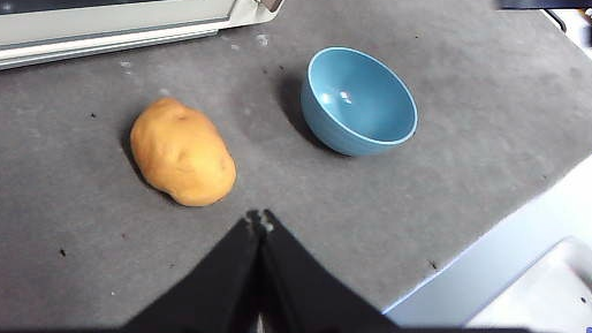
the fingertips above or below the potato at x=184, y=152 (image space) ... Below
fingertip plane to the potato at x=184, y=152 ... 25.5 cm
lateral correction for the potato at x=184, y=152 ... Left
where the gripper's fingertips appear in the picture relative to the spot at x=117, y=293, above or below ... Above
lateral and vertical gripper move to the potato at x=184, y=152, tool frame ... Left by 5.6 cm and down by 8.9 cm
